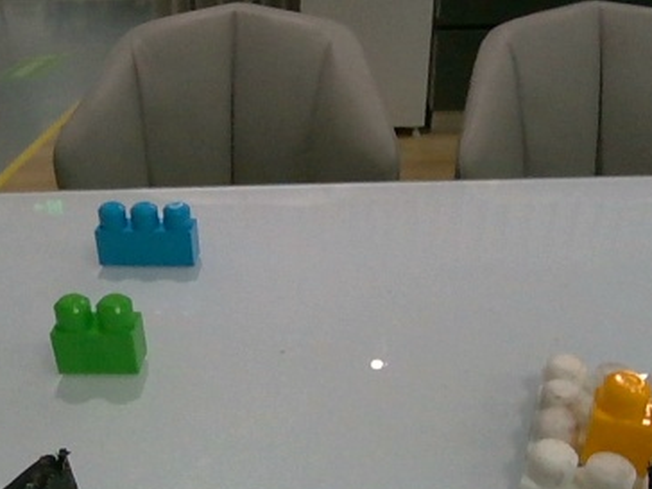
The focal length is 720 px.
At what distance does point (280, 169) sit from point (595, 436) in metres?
0.676

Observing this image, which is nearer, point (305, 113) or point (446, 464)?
point (446, 464)

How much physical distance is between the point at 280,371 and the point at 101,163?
1.841 feet

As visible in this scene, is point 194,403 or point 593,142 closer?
point 194,403

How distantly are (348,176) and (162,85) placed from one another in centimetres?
30.1

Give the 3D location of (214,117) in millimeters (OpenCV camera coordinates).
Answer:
(-162, -182, 1035)

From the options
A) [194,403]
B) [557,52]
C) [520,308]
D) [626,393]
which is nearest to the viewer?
[626,393]

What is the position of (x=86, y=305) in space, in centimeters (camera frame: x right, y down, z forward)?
(-17.7, 4.5, 51.7)

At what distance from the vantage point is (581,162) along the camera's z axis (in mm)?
992

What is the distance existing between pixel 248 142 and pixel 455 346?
55.7 centimetres

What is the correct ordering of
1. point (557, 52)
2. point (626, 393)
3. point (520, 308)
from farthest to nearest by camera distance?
point (557, 52), point (520, 308), point (626, 393)

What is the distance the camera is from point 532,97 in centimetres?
98.8

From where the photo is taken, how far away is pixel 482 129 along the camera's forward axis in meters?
0.952

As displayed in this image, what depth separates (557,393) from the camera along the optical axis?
476 millimetres

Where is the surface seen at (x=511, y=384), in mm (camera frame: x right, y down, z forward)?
(136, 104, 533)

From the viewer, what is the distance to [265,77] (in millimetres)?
1016

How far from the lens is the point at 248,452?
1.520 feet

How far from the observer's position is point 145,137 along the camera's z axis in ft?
3.381

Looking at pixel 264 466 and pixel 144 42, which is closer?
pixel 264 466

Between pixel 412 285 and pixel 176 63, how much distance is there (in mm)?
543

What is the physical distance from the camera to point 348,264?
27.79 inches

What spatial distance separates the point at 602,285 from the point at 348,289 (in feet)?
0.763

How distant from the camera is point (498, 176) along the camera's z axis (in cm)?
95.8
